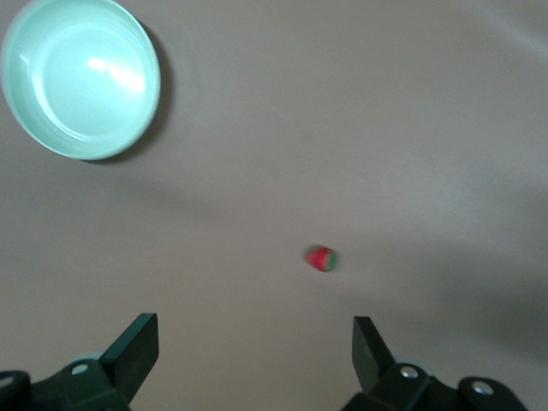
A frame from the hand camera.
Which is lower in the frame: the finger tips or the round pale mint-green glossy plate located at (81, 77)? The finger tips are lower in the frame.
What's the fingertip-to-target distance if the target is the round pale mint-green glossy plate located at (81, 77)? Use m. Looks like 0.42 m.
